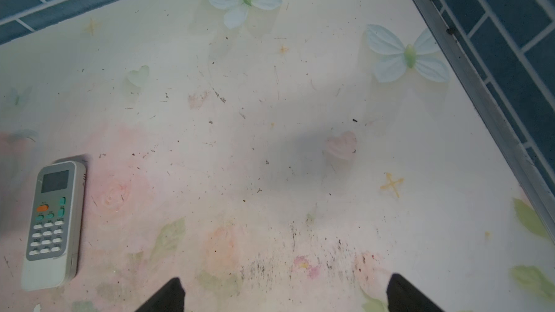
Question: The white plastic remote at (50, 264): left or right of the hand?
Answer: Left

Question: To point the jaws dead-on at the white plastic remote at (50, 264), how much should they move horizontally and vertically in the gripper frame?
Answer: 261 mm left; 109 mm down

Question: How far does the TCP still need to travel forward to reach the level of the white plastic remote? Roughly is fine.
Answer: 106 mm

